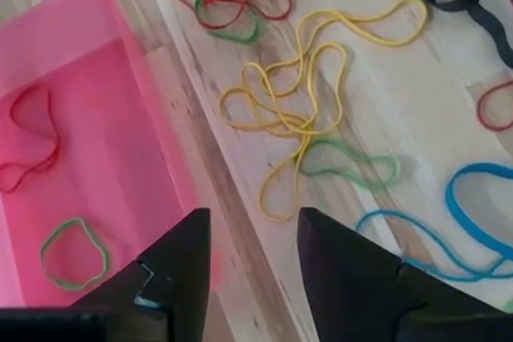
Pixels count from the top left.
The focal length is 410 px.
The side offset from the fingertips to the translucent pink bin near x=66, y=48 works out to 6.1 inches to the left.
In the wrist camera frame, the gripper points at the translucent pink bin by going up.
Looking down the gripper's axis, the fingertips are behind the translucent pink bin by 11.3 inches.
